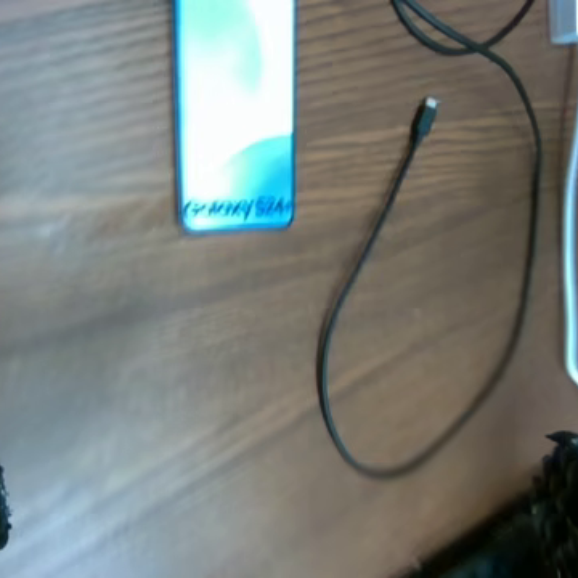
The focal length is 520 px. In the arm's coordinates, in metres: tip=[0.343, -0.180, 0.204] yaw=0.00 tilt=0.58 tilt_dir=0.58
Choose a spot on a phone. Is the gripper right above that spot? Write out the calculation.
Phone: pixel (232, 32)
Going straight down, the gripper lands at: (63, 298)
Error right in the picture ≈ 0.095 m
Error up in the picture ≈ 0.146 m
Picture right, in the arm's axes = (cos(yaw), sin(yaw)) = (cos(0.00), sin(0.00)) = (1.000, 0.000)
Picture up, in the arm's axes = (-sin(yaw), cos(yaw)) = (0.000, 1.000)
Move = error right × picture right + error up × picture up = 0.095 × (1.000, 0.000) + 0.146 × (0.000, 1.000) = (0.095, 0.146) m
Target = tip + move = (0.343, -0.180) + (0.095, 0.146) = (0.438, -0.034) m
Distance to move = √(0.095² + 0.146²) = 0.174 m
Lined up (within 0.02 m)? 0.174 ≥ 0.02, so no
